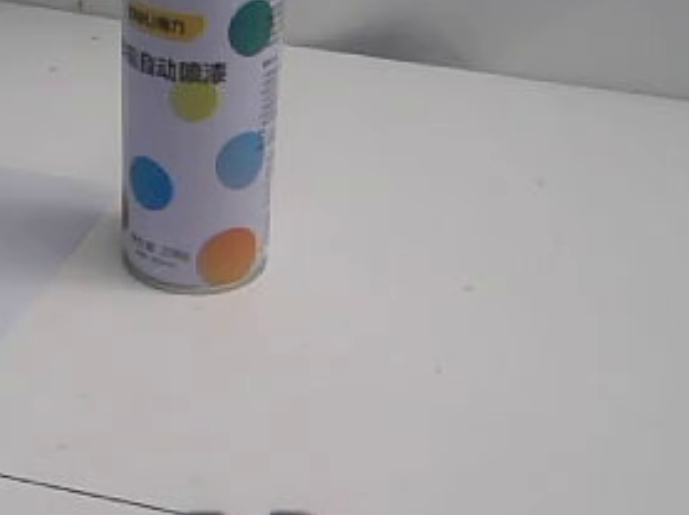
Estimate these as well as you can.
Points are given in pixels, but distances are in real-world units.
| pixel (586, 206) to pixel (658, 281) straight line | 6.6 cm |
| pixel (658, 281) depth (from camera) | 53.3 cm |
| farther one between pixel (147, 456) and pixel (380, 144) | Pixel (380, 144) |
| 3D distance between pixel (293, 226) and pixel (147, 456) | 17.1 cm |
